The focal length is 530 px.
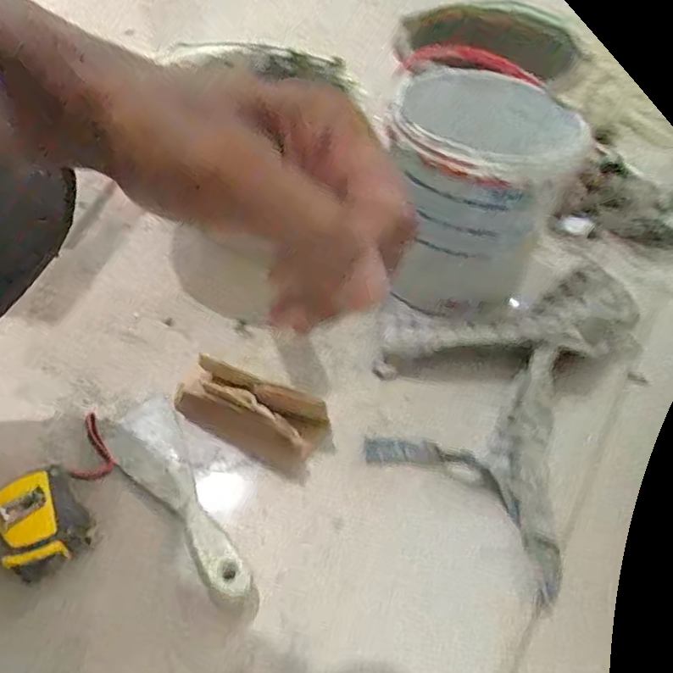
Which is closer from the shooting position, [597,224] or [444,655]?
[444,655]

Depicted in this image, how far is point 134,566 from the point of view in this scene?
1.334 ft

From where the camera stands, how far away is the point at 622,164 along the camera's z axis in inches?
29.14

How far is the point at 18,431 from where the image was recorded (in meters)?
0.486

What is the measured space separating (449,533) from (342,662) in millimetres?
126

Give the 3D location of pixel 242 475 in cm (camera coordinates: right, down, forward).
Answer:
(-8.1, 12.0, 46.2)

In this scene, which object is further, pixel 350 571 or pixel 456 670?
pixel 350 571

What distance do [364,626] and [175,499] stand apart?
0.588 ft

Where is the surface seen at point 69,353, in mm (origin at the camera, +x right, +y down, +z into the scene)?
(-273, 18, 545)

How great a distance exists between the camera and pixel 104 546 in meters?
0.416

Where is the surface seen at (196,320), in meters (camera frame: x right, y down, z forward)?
(-0.152, -0.017, 0.578)

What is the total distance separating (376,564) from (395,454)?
0.096m

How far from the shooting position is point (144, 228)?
26.01 inches

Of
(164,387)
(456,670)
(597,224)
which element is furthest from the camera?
(597,224)

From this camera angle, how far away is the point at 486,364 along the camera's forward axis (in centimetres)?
52.1

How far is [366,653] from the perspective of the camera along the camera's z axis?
38.3 centimetres

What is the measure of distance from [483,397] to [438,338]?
0.077 meters

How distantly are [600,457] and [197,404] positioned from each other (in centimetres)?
38.4

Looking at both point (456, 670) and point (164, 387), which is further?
point (164, 387)

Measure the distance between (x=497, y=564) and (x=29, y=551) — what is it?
351mm

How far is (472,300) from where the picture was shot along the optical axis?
581 mm

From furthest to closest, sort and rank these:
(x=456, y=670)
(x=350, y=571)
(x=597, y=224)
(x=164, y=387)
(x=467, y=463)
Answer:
(x=597, y=224), (x=164, y=387), (x=467, y=463), (x=350, y=571), (x=456, y=670)

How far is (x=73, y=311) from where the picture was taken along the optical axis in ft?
1.901
